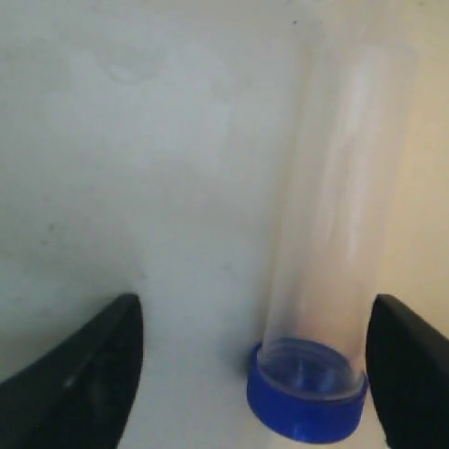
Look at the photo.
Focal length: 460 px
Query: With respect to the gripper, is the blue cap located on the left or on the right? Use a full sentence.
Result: To bring the tool in line with the blue cap, nudge it right.
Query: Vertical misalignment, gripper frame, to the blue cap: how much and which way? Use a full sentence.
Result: In the gripper's frame, the blue cap's up/down displacement from the approach line is 1.4 centimetres down.
